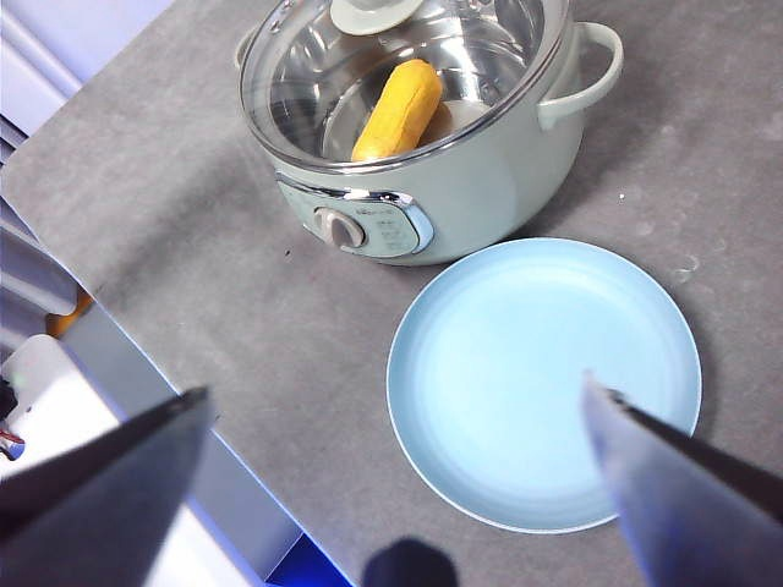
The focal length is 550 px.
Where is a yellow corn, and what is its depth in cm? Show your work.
Position in the image: (411, 92)
Edge pixels: (377, 105), (424, 129)
Size in the image = sqrt((424 - 377)^2 + (129 - 105)^2) = 53 px
Real size: about 4.1 cm
Distance from the camera = focal length * real size / size in the image = 550 * 4.1 / 53 = 42.5 cm
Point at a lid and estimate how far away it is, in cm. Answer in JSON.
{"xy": [313, 78], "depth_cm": 46.8}
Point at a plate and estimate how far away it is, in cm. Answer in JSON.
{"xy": [496, 345], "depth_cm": 39.9}
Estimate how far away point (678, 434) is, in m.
0.086
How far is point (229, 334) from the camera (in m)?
0.484
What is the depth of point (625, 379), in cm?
36.0
